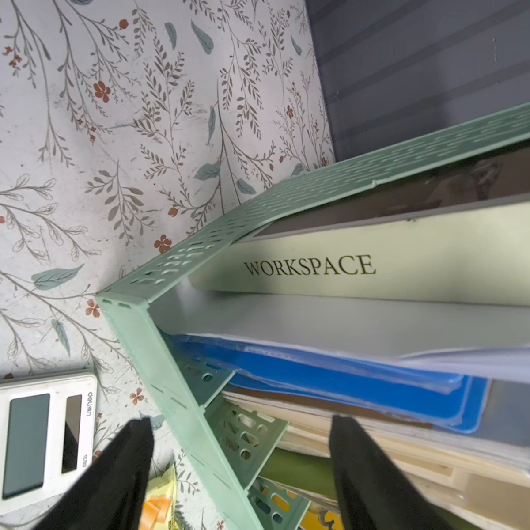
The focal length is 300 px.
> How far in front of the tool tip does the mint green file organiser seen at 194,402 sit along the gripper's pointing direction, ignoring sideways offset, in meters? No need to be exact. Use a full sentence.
The forward distance from the fingertips along the tool axis to the mint green file organiser seen at 194,402 is 0.08 m.
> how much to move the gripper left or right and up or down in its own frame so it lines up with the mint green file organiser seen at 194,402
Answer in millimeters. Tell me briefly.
Move 28 mm left and 78 mm down.
